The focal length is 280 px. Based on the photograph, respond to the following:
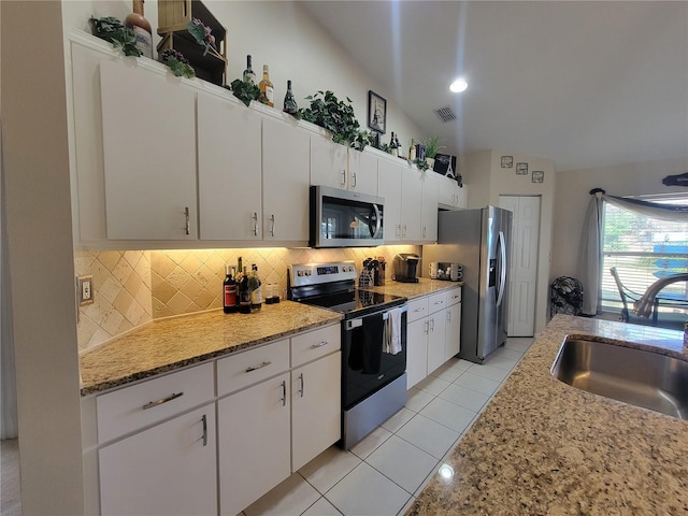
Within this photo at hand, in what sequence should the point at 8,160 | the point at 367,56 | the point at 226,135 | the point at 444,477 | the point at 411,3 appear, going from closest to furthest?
the point at 444,477, the point at 8,160, the point at 226,135, the point at 411,3, the point at 367,56

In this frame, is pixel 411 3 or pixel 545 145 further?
pixel 545 145

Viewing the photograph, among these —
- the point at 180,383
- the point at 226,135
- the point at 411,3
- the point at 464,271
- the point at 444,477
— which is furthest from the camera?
the point at 464,271

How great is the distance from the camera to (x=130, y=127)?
1264mm

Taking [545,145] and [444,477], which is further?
[545,145]

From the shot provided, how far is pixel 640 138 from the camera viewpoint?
3.46m

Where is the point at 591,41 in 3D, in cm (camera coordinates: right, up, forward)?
(203, 177, 226)

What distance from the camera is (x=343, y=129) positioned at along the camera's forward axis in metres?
2.20

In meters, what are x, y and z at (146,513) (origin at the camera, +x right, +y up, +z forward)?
(-0.79, -1.02, 1.10)

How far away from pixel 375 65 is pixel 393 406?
328 cm

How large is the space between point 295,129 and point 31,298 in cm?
160

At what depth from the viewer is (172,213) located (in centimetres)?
141

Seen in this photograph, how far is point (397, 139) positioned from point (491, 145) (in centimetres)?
148

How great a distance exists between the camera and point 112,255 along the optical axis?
139 centimetres

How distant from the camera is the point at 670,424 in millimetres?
738

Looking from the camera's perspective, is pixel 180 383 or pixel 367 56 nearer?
pixel 180 383

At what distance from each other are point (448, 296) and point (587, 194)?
136 inches

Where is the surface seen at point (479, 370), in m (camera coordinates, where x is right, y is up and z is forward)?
(1.54, -1.28, 3.13)

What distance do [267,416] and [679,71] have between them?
4.26m

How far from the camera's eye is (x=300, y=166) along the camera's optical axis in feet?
6.44

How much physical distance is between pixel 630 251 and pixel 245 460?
229 inches

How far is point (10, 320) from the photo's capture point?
85 centimetres

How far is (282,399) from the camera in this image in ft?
4.96
